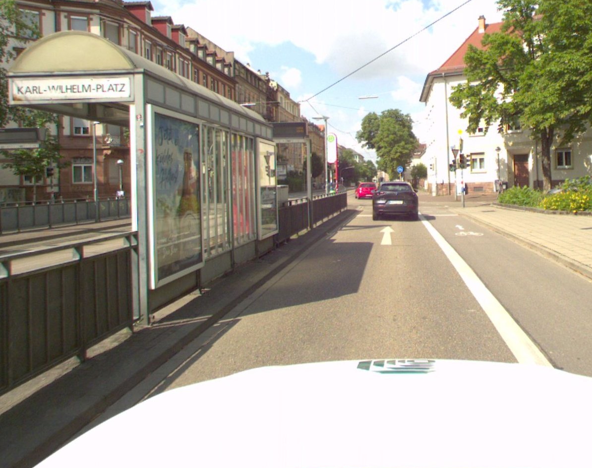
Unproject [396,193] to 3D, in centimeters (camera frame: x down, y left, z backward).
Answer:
(-144, -379, -1739)

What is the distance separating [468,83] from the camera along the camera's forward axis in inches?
1452

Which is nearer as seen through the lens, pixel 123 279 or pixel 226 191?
pixel 123 279

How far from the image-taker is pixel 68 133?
134ft

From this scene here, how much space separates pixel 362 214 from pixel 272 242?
40.9ft

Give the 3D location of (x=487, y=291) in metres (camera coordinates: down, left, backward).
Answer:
(0.78, -2.61, -6.28)

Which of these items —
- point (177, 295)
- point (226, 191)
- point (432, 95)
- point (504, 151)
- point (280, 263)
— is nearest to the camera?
point (177, 295)

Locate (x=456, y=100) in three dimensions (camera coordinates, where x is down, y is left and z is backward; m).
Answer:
(-9.11, -11.27, -31.57)

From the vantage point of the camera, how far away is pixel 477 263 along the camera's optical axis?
27.3 ft

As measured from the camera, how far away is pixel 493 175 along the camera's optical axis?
3660 cm

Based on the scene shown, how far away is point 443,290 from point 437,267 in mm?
1613

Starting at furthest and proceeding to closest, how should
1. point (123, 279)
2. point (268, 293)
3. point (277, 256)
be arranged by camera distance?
point (277, 256), point (268, 293), point (123, 279)

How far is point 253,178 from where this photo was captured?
29.4 ft

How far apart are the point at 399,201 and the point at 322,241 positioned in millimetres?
6183

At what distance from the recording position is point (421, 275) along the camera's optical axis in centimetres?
757

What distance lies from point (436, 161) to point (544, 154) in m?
10.1

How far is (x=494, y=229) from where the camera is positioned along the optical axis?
13.9m

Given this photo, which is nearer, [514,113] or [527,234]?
[527,234]

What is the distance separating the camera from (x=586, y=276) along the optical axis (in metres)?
6.89

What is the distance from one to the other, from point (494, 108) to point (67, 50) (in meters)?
28.6

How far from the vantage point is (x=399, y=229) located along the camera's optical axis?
1482 cm

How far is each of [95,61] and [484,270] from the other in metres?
6.17

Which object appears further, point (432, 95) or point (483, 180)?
point (432, 95)
